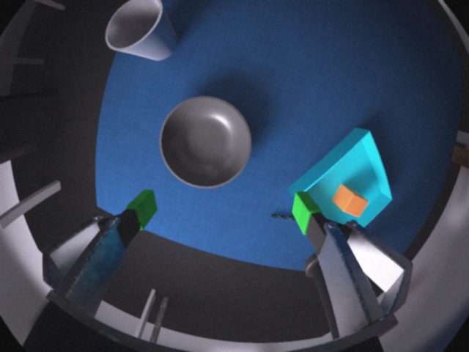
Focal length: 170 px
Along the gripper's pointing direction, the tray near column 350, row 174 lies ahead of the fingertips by 14 cm.
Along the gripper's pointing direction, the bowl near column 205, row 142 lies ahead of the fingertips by 14 cm.
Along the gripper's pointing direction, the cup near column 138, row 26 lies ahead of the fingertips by 10 cm.
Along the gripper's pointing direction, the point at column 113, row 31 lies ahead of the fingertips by 6 cm.
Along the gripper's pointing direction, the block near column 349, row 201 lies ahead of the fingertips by 10 cm.
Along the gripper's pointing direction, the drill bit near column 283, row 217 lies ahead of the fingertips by 14 cm.
